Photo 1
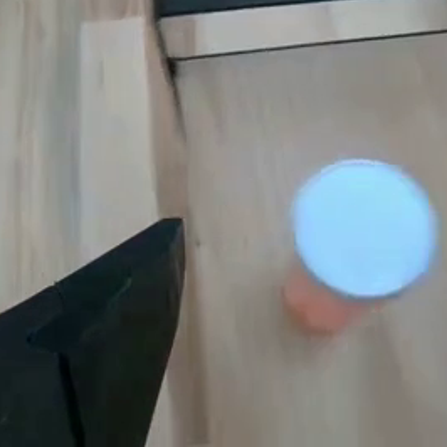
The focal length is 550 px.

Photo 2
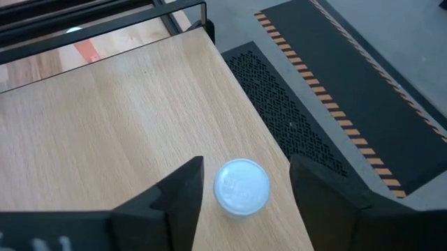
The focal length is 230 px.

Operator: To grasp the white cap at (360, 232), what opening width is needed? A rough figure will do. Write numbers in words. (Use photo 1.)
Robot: one inch
